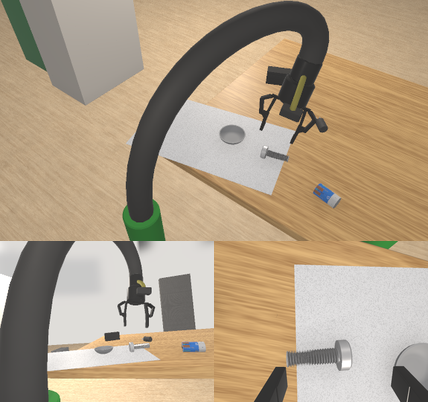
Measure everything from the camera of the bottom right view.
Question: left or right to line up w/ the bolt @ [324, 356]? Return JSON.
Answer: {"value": "left"}

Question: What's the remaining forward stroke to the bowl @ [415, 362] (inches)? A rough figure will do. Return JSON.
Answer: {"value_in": 4}

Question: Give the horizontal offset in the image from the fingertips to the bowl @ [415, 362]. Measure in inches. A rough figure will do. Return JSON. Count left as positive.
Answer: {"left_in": -5}

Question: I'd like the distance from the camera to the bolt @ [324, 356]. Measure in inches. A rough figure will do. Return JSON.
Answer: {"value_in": 7}

